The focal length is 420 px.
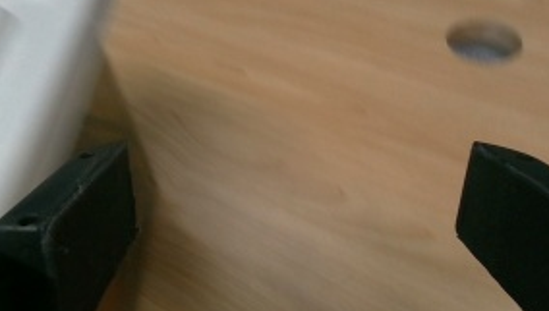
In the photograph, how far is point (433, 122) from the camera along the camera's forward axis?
26.7 centimetres

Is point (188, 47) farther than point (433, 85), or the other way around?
point (188, 47)

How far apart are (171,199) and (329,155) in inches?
3.95

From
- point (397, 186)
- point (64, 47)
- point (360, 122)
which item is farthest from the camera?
point (360, 122)

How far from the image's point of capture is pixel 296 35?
0.338m

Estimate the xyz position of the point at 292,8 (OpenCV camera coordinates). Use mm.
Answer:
(15, -127, 361)

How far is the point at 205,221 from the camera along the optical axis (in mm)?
242

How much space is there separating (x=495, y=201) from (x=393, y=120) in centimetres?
19.0

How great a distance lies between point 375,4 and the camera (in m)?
0.350

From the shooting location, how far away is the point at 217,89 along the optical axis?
1.015 ft

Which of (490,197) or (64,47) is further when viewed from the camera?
(64,47)

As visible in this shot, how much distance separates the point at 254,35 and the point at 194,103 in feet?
0.278

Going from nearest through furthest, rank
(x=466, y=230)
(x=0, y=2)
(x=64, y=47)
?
(x=466, y=230), (x=64, y=47), (x=0, y=2)

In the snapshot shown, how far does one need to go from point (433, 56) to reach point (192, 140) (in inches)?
7.11

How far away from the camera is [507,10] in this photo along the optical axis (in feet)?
1.066

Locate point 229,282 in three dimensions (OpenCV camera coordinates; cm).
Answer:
(-2.4, 6.6, 21.7)

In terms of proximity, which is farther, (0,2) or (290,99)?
(290,99)

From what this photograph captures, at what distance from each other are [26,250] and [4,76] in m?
0.102

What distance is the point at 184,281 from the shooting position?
221mm

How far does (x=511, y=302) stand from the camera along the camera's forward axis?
0.647ft

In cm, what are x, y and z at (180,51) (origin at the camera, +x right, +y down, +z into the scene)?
(-7.8, -8.7, 34.3)

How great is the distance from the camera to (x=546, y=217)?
0.075 metres

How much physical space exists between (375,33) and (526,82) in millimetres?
109
